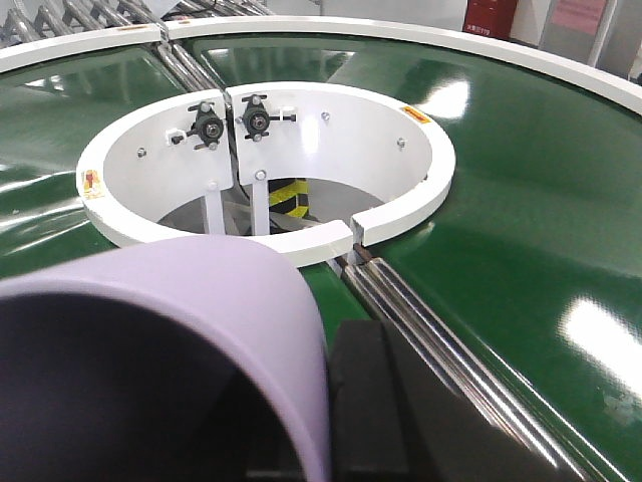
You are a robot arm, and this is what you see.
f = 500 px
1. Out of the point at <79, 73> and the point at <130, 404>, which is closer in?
point at <130, 404>
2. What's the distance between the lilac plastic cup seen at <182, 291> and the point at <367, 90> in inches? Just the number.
44.9
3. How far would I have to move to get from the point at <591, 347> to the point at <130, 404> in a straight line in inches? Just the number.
22.5
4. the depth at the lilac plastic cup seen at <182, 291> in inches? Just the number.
3.5
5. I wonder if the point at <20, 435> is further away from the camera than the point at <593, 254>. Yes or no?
no
